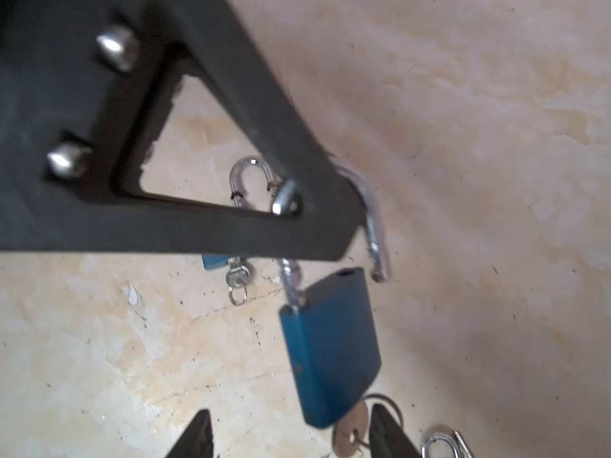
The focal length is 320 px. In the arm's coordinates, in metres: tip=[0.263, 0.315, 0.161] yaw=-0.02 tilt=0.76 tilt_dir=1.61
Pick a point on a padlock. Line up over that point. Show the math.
Padlock: at (327, 314)
Spot straight below the gripper: (295, 382)
Offset right in the picture ≈ 0.013 m
Offset up in the picture ≈ 0.030 m
Picture right, in the arm's axes = (cos(yaw), sin(yaw)) = (cos(-0.02), sin(-0.02)) = (1.000, -0.020)
Picture up, in the arm's axes = (-sin(yaw), cos(yaw)) = (0.020, 1.000)
Move = offset right * picture right + offset up * picture up = 0.013 * (1.000, -0.020) + 0.030 * (0.020, 1.000) = (0.014, 0.030) m
Target = tip + move = (0.263, 0.315) + (0.014, 0.030) = (0.277, 0.345) m
Length of the move = sqrt(0.014^2 + 0.030^2) = 0.033 m
Already lined up (within 0.02 m)? 0.033 >= 0.02, so no
